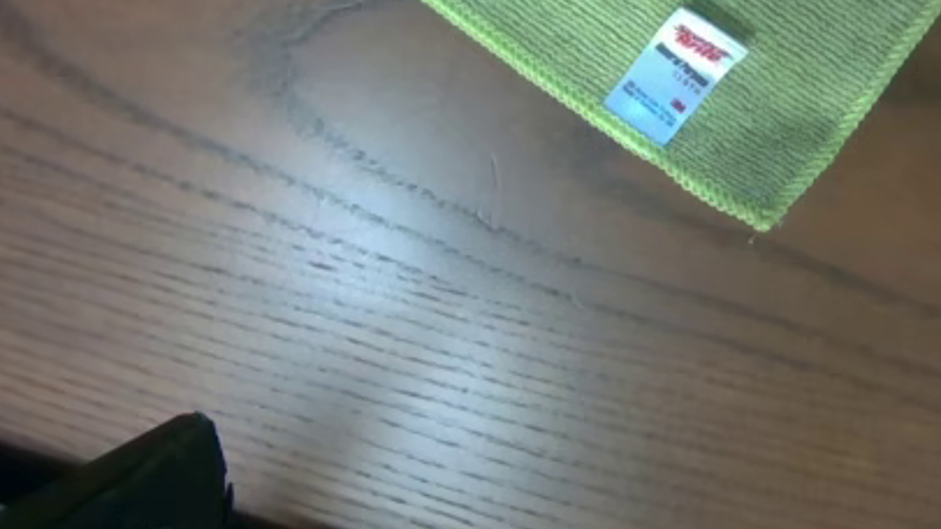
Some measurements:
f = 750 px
I'd like the real length of the small white label at x=689, y=56, please. Report lengths in cm.
~3.4 cm
Is the small white label at x=689, y=56 more than 4 cm in width?
no
what is distance of the small white label at x=689, y=56 to the camera
Report lengths in cm.
~20.4 cm
